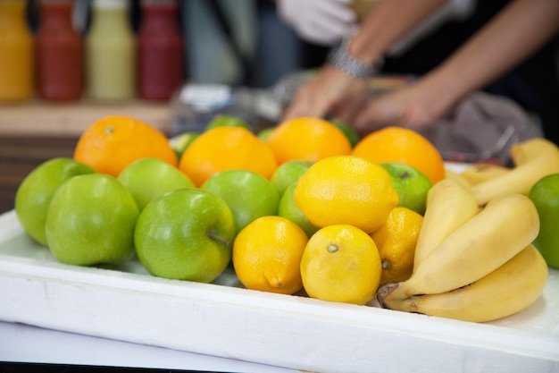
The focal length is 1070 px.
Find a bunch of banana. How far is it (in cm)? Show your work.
Location: (471, 259)
Edge pixels: (384, 306), (538, 222)
Apparent size = sqrt((538 - 384)**2 + (306 - 222)**2) = 175 px
Real size ~ 12.9 cm
Distance from the camera = focal length * real size / apparent size = 1070 * 12.9 / 175 = 78.9 cm
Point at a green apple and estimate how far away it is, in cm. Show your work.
Location: (186, 235)
Edge pixels: (134, 242), (234, 229)
Apparent size = sqrt((234 - 134)**2 + (242 - 229)**2) = 101 px
Real size ~ 7.7 cm
Distance from the camera = focal length * real size / apparent size = 1070 * 7.7 / 101 = 81.6 cm
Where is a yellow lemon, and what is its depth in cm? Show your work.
Location: (346, 193)
Edge pixels: (295, 190), (397, 197)
Apparent size = sqrt((397 - 295)**2 + (197 - 190)**2) = 102 px
Real size ~ 7.9 cm
Distance from the camera = focal length * real size / apparent size = 1070 * 7.9 / 102 = 82.9 cm
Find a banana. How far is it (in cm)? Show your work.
Location: (487, 292)
Edge pixels: (385, 307), (547, 273)
Apparent size = sqrt((547 - 385)**2 + (307 - 273)**2) = 166 px
Real size ~ 12.2 cm
Distance from the camera = focal length * real size / apparent size = 1070 * 12.2 / 166 = 78.6 cm
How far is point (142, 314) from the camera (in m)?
0.797
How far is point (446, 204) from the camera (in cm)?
83.8
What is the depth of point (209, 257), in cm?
82.2
